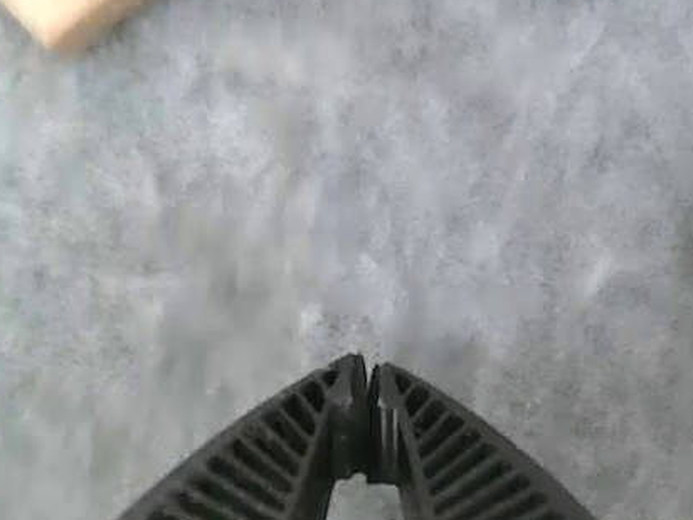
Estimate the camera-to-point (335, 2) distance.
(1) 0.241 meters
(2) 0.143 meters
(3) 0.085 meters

2

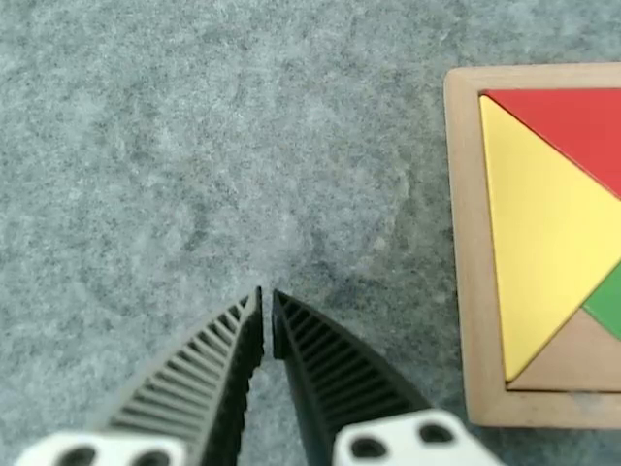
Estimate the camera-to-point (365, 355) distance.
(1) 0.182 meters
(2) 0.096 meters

2

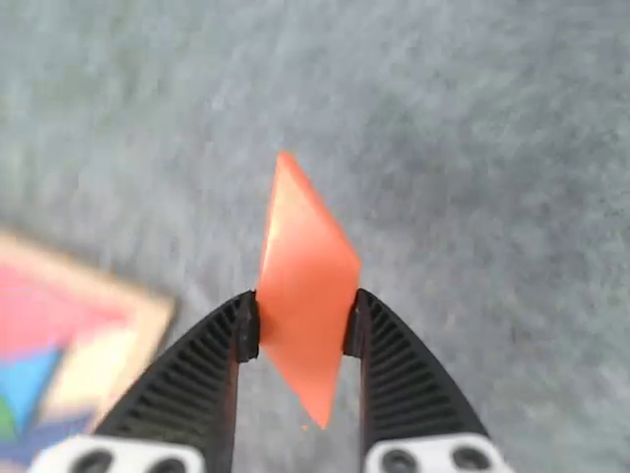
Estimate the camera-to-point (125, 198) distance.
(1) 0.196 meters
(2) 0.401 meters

1

